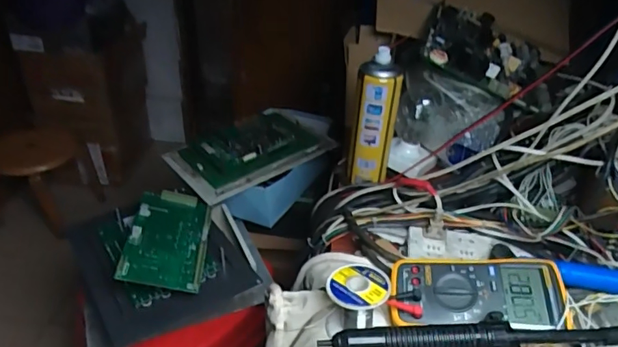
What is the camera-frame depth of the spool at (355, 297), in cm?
51.6
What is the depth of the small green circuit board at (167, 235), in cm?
77.8
